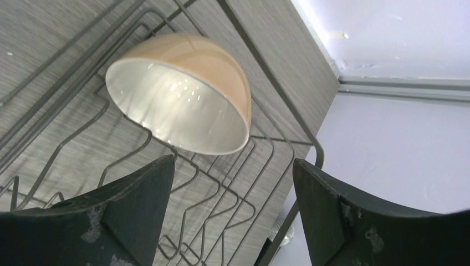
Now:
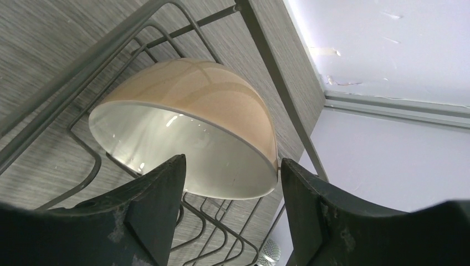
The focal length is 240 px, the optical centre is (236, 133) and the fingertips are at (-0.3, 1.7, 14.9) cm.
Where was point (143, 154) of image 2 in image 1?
[153, 118]
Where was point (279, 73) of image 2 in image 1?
[252, 44]
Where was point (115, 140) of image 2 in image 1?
[128, 101]
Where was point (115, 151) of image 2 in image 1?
[129, 112]
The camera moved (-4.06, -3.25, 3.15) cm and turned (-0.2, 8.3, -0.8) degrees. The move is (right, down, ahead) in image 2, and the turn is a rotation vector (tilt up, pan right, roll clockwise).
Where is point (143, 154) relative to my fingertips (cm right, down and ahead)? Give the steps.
Same point in image 1: (153, 118)
Lens distortion: small
Without the rotation = (153, 118) rotated by (0.2, -8.3, 0.8) degrees = (112, 115)
Disparity in y = 115 - 154 = -39 px
Pixels from centre = 115 - 133 = -18 px
Depth = (focal length × move down - pixels from centre × move ahead) / disparity = (240 × (-3.25) - (-18) × 3.15) / (-39) = (-780 - (-56.7)) / (-39) = -723.3 / (-39) = 18.5 cm
Right of the camera = (x - centre x) × depth / focal length = (143 - 236) × 18.5 / 240 = -7.2 cm
Down from the camera = (y - centre y) × depth / focal length = (154 - 133) × 18.5 / 240 = 1.6 cm
Offset = (right, down, depth) - fingertips = (-7.2, 1.6, 18.5) - (-0.3, 1.7, 14.9) = (-6.9, -0.1, 3.6) cm
Between the fingers? no
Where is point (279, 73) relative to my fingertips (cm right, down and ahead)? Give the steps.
Same point in image 1: (252, 44)
Lens distortion: small
Without the rotation = (252, 44) rotated by (0.2, -8.3, 0.8) degrees = (218, 43)
Disparity in x = 218 - 279 = -61 px
Pixels from centre = 218 - 236 = -18 px
Depth = (focal length × move right - pixels from centre × move ahead) / disparity = (240 × (-4.06) - (-18) × 3.15) / (-61) = (-974.4 - (-56.7)) / (-61) = -917.7 / (-61) = 15.0 cm
Right of the camera = (x - centre x) × depth / focal length = (279 - 236) × 15.0 / 240 = 2.7 cm
Down from the camera = (y - centre y) × depth / focal length = (73 - 133) × 15.0 / 240 = -3.8 cm
Offset = (right, down, depth) - fingertips = (2.7, -3.8, 15.0) - (-0.3, 1.7, 14.9) = (3.0, -5.5, 0.1) cm
Between the fingers? no
